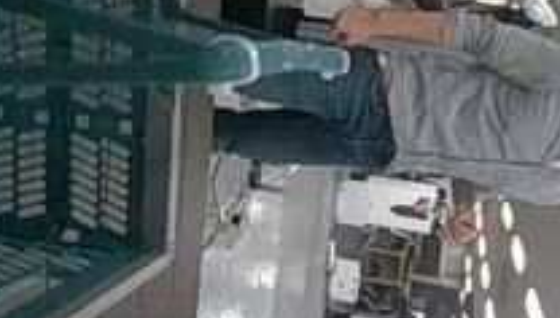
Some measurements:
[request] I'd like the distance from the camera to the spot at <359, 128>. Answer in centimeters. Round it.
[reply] 156 cm
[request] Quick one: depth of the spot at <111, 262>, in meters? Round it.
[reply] 0.39 m
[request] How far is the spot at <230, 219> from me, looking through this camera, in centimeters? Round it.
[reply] 340 cm
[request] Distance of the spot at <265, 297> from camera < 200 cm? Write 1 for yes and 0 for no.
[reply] 0
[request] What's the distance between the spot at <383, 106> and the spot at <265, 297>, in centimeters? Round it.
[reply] 279 cm
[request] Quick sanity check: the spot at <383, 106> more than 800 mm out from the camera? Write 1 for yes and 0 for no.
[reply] 1
